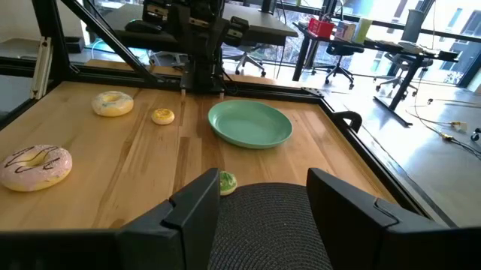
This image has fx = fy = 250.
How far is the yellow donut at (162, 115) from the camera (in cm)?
55.7
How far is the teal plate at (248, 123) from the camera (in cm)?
57.1
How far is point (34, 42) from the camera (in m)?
3.030
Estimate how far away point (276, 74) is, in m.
3.319
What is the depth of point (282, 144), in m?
0.557
